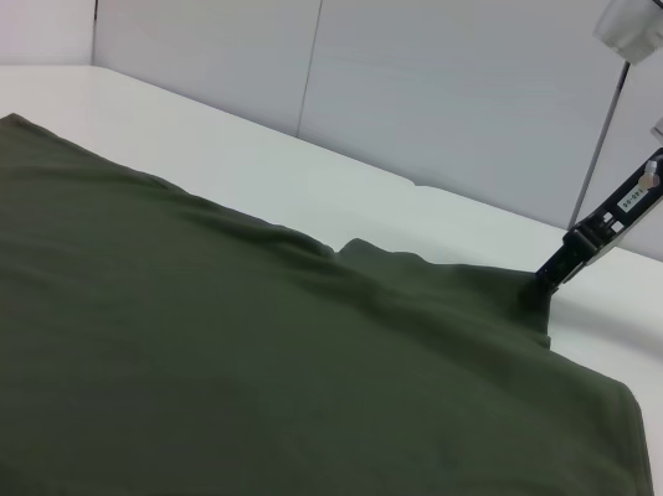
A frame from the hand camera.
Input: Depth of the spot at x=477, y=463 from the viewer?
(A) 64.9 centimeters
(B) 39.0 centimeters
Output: B
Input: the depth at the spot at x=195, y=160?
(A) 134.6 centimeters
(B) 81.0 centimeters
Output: B
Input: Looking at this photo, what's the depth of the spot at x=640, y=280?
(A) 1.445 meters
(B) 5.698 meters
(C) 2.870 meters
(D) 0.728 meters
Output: D
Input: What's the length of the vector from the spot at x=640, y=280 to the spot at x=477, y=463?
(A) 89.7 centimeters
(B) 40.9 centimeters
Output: B
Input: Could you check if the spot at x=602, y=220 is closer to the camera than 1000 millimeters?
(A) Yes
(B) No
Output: A
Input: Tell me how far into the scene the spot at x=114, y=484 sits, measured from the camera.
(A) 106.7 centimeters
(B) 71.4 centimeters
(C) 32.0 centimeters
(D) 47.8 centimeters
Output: C
